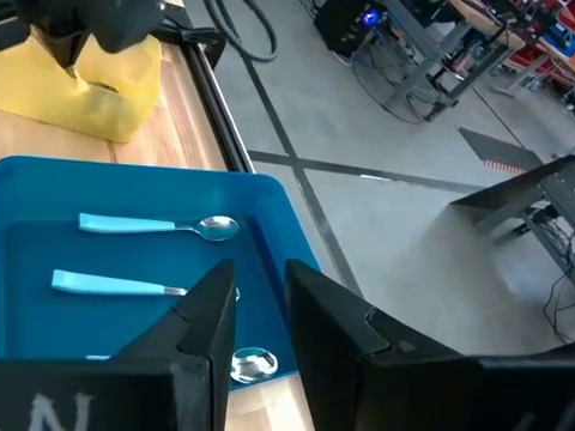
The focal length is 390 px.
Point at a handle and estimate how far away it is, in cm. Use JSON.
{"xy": [94, 223], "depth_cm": 33.3}
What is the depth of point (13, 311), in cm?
27.7
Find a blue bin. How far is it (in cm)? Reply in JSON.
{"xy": [50, 323], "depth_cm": 28.4}
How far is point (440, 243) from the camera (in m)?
2.263
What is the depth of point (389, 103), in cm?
306.5
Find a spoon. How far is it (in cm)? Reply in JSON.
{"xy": [216, 228], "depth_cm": 38.9}
